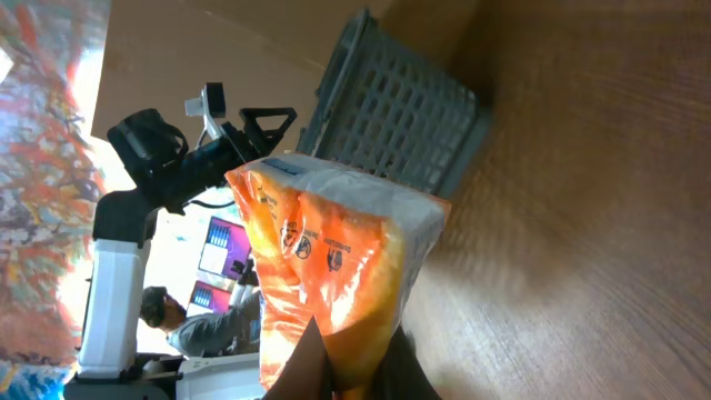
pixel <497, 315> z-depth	47.3 cm
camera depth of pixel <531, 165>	51.0 cm
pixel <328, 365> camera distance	7.5 cm
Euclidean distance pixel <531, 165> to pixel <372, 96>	25.5 cm
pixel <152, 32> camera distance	77.4 cm
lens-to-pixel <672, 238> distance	31.2 cm
